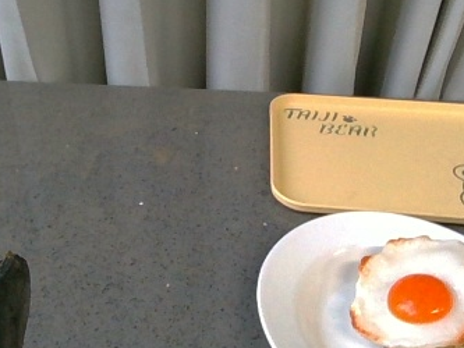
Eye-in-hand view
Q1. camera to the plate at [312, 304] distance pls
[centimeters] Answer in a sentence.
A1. That's 40.5 cm.

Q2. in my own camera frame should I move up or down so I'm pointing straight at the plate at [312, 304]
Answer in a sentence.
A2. Move down in the image.

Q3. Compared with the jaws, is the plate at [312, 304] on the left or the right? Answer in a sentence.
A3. That's right.

